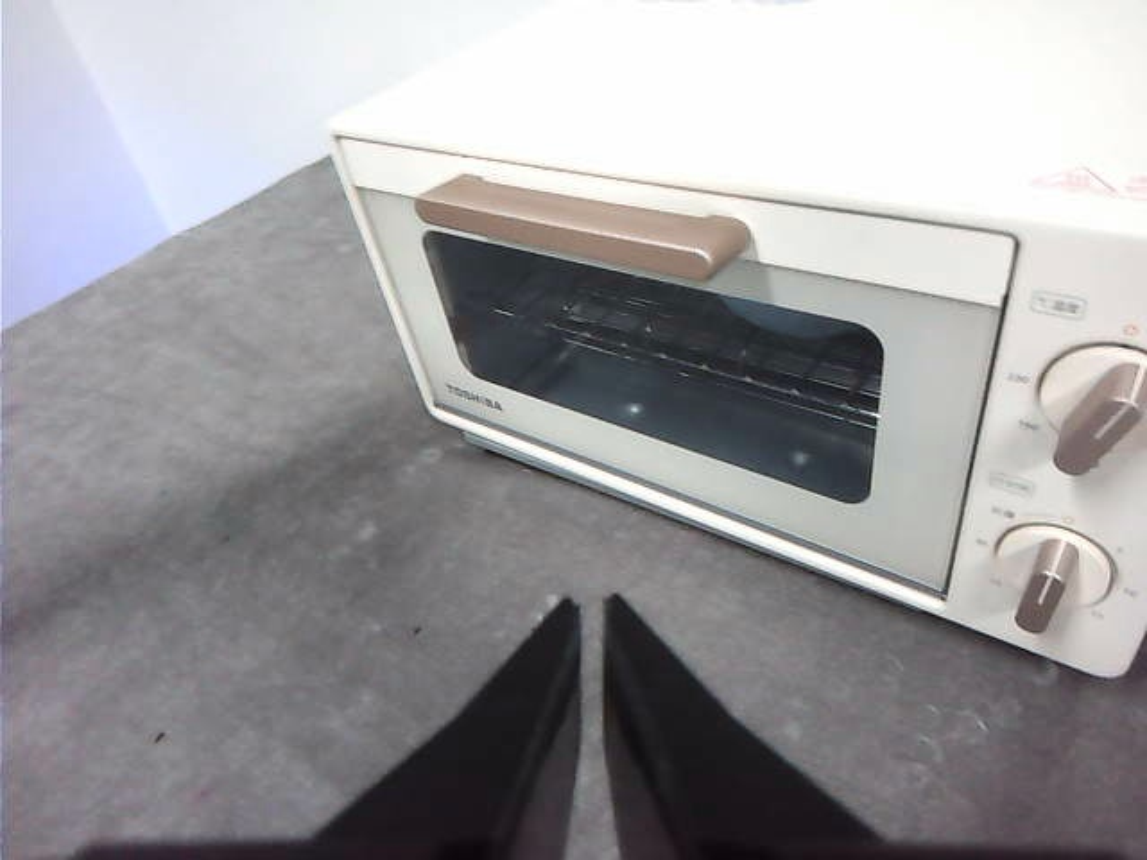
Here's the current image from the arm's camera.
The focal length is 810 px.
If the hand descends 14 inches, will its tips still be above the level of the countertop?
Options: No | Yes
No
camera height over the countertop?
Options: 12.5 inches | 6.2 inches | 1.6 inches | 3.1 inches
12.5 inches
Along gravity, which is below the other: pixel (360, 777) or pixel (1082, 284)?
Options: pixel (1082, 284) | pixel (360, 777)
pixel (360, 777)
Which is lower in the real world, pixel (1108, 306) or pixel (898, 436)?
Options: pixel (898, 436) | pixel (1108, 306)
pixel (898, 436)
